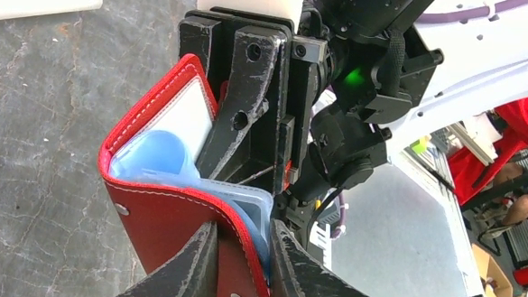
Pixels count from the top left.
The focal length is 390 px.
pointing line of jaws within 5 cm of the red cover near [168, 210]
Yes
